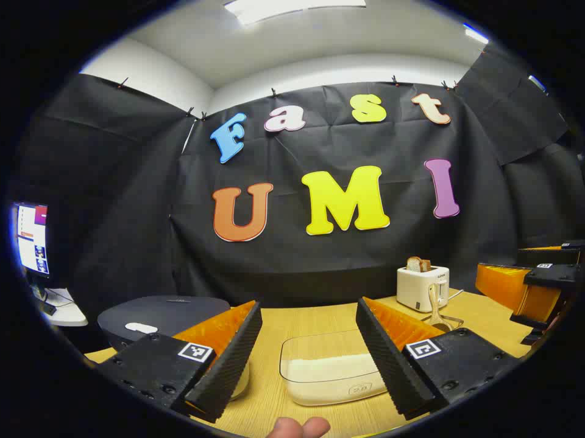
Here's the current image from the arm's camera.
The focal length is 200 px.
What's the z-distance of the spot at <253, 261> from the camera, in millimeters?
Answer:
The depth is 768 mm.
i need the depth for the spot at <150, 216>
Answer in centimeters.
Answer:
Approximately 80.8 cm.
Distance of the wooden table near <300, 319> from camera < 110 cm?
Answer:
yes
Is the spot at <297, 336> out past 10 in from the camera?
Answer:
yes
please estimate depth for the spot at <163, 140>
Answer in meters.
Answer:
Roughly 0.866 m from the viewpoint.
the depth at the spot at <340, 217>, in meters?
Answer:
Maybe 0.725 m.
